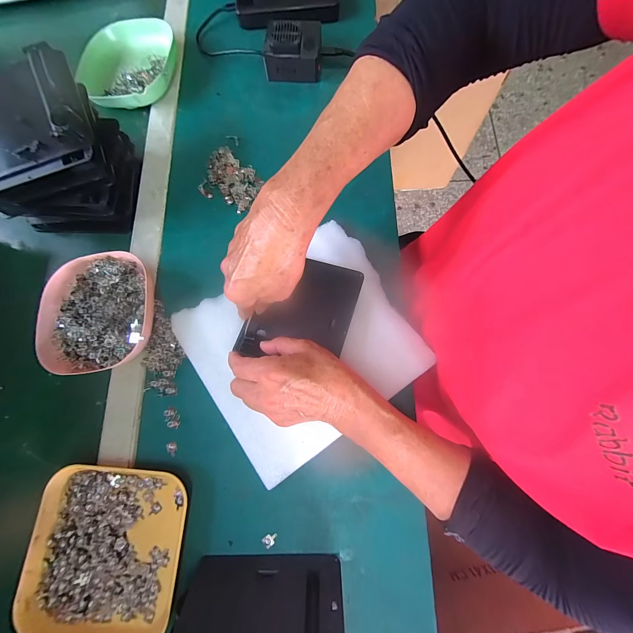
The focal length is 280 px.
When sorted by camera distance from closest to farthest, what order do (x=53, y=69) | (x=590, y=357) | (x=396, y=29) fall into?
(x=590, y=357)
(x=396, y=29)
(x=53, y=69)

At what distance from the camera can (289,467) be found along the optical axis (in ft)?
0.940

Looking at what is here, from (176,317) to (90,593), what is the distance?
10.81 inches

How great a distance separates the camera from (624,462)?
159mm

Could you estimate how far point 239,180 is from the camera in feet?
1.226

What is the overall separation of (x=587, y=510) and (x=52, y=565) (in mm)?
455

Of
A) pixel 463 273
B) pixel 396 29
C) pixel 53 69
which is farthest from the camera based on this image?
pixel 53 69

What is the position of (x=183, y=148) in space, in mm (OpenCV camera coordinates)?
(-186, -235, 394)

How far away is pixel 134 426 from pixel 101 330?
0.111m

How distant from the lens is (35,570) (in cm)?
27.0

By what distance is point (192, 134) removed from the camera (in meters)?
0.399

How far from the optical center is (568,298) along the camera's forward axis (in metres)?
0.172

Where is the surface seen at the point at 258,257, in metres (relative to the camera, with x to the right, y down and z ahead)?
(-0.046, -0.046, 0.220)

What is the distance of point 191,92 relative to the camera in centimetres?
41.9

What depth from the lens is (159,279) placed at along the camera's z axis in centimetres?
34.8

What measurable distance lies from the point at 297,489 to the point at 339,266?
24.5 centimetres

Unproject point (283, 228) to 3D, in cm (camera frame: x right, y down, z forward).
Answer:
(-2.4, -6.4, 20.6)

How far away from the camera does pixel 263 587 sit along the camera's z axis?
0.834 feet

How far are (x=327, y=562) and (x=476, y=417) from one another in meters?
0.197

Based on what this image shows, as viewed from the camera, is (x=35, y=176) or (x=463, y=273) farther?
(x=35, y=176)

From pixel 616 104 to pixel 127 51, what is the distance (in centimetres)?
59.3

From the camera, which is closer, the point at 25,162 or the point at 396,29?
the point at 396,29

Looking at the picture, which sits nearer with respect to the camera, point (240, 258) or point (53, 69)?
point (240, 258)
